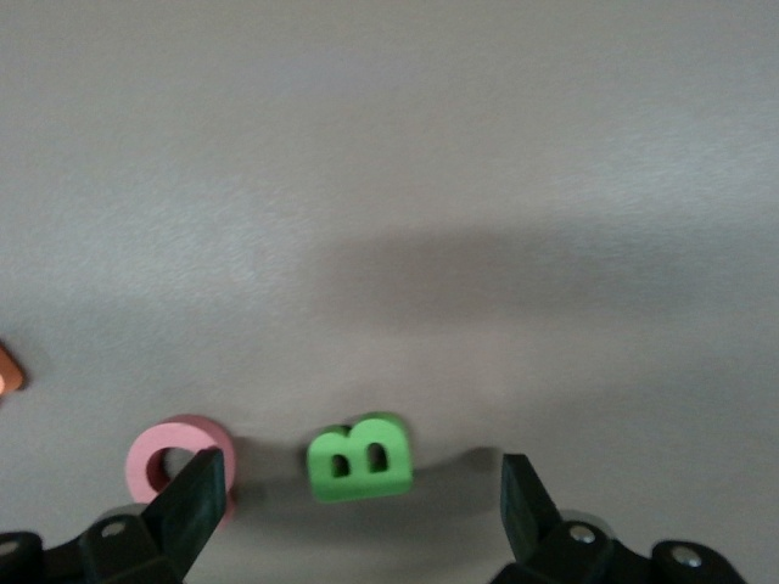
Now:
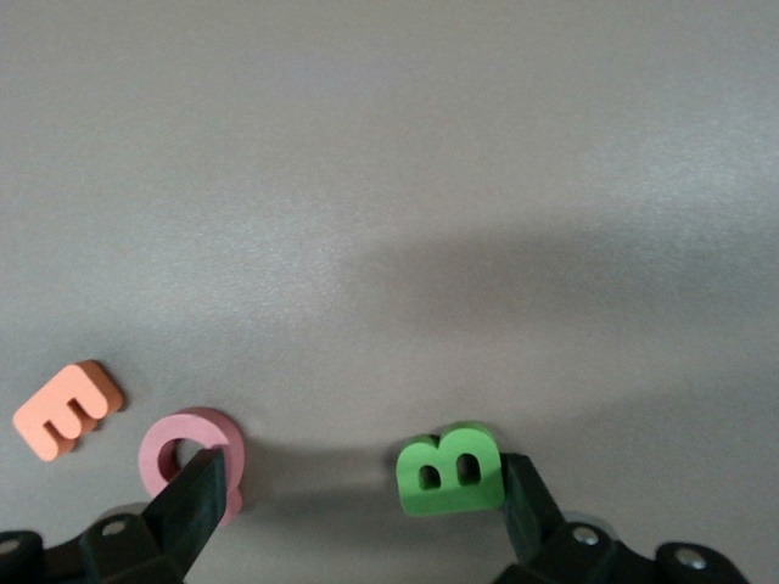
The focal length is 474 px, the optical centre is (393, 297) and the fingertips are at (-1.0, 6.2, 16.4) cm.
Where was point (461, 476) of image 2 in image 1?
[370, 464]
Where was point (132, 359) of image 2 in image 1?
[34, 337]
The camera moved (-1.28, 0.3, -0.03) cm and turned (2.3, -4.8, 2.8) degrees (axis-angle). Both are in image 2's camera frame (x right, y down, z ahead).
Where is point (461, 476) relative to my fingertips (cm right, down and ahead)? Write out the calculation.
In image 1: (370, 464)
Lens distortion: small
Corrected for the turn = (370, 464) rotated by (-2.3, 4.8, -2.8) degrees = (418, 486)
Disparity in x = 418 − 461 = -43 px
Pixels from centre = 418 − 393 = 25 px
Depth = (focal length × move right − pixels from centre × move ahead) ÷ disparity = (474 × (-1.28) − 25 × (-0.03)) ÷ (-43) = (-606.72 − (-0.75)) ÷ (-43) = -605.97 ÷ (-43) = 14.1 cm
Right of the camera = (x − centre x) × depth ÷ focal length = (461 − 393) × 14.1 ÷ 474 = 2.0 cm
Down from the camera = (y − centre y) × depth ÷ focal length = (476 − 297) × 14.1 ÷ 474 = 5.3 cm
Offset = (right, down, depth) − fingertips = (2.0, 5.3, 14.1) − (-1.0, 6.2, 16.4) = (3.0, -0.9, -2.3) cm
Would the fingertips close on that exact spot? maybe
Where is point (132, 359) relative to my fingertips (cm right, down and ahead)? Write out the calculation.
In image 1: (34, 337)
Lens distortion: small
Corrected for the turn = (34, 337) rotated by (-2.3, 4.8, -2.8) degrees = (94, 369)
Disparity in x = 94 − 132 = -38 px
Pixels from centre = 94 − 393 = -299 px
Depth = (focal length × move right − pixels from centre × move ahead) ÷ disparity = (474 × (-1.28) − (-299) × (-0.03)) ÷ (-38) = (-606.72 − 8.97) ÷ (-38) = -615.69 ÷ (-38) = 16.2 cm
Right of the camera = (x − centre x) × depth ÷ focal length = (132 − 393) × 16.2 ÷ 474 = -8.9 cm
Down from the camera = (y − centre y) × depth ÷ focal length = (359 − 297) × 16.2 ÷ 474 = 2.1 cm
Offset = (right, down, depth) − fingertips = (-8.9, 2.1, 16.2) − (-1.0, 6.2, 16.4) = (-7.9, -4.1, -0.2) cm
Would the fingertips close on that exact spot? no
